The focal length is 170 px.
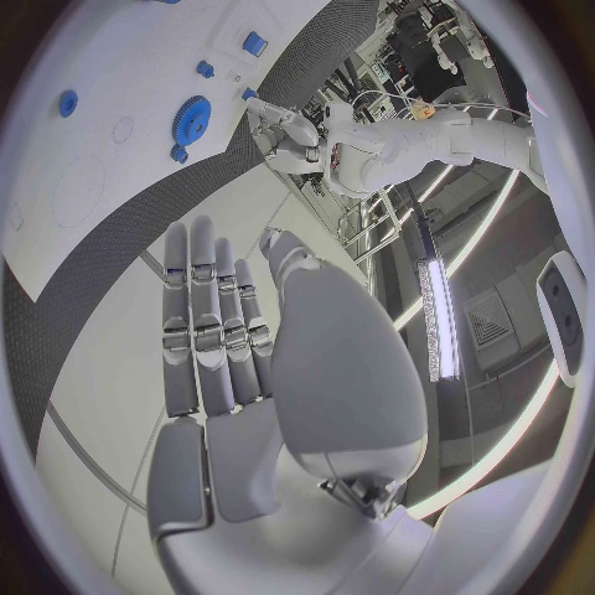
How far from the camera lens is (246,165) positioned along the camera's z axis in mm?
465

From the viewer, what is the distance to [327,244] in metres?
1.14

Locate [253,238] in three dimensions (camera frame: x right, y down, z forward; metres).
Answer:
(-0.288, -0.354, 1.214)

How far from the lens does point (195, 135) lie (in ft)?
0.48

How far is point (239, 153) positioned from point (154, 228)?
0.25m

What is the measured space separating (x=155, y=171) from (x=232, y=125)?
15.7 cm

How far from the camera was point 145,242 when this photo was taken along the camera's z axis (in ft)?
0.76

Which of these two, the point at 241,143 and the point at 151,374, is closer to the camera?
the point at 241,143

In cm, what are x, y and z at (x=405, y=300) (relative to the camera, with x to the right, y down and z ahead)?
(156.8, 3.4, 200.3)

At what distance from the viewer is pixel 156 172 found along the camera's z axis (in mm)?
153

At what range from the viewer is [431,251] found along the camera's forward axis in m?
0.53

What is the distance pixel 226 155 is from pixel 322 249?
3.012ft

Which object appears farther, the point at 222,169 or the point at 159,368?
the point at 159,368

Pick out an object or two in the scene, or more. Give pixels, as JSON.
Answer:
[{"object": "board", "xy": [74, 186]}]

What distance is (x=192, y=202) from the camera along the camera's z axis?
32.1 cm

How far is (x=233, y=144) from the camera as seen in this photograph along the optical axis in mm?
290

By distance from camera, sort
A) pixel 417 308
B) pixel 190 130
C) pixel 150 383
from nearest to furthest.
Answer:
pixel 190 130
pixel 150 383
pixel 417 308

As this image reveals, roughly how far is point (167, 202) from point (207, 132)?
0.388 ft
